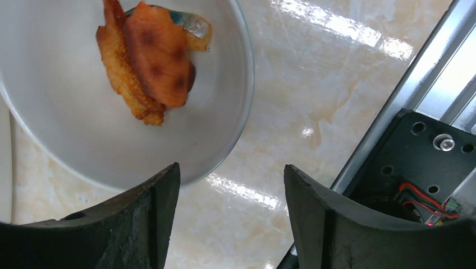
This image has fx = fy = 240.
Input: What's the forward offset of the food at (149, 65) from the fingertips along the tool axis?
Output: approx. 5.5 centimetres
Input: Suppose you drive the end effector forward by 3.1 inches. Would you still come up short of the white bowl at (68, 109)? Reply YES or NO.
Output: NO
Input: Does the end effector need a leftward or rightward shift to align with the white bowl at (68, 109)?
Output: left
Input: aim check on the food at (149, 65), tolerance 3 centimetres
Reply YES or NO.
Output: NO
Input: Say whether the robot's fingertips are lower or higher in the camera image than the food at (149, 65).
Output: lower
